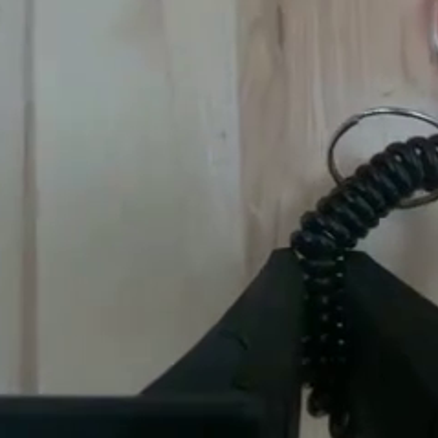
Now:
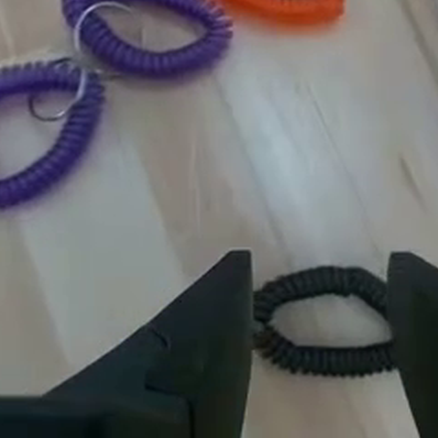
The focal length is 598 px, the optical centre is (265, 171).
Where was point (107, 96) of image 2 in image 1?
out of view
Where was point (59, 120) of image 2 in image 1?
out of view
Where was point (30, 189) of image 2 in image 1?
out of view
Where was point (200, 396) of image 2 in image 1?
on the gripper
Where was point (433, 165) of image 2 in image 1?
out of view
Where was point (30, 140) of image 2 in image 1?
out of view
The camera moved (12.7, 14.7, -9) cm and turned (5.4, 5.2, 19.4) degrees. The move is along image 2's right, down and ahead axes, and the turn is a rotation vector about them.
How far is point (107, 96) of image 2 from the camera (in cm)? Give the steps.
In image 1: out of view, so can't triangulate
Depth by eye ≈ 20.3 cm
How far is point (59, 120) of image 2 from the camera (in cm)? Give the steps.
In image 1: out of view, so can't triangulate
Depth by eye ≈ 19.6 cm
